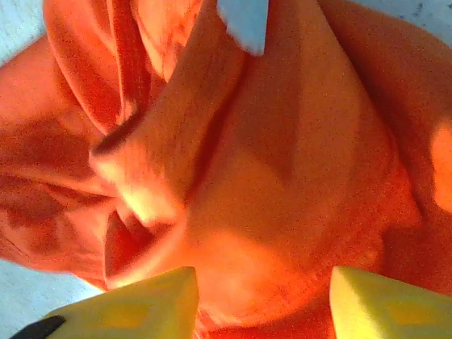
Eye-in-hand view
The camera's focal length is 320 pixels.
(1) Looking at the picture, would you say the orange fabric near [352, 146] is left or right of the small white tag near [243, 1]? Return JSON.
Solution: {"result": "right"}
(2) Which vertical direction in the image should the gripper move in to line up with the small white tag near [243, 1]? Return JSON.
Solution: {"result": "up"}
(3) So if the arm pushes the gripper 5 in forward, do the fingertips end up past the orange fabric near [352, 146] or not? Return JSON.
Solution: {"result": true}
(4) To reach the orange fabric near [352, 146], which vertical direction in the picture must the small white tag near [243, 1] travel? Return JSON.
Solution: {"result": "down"}
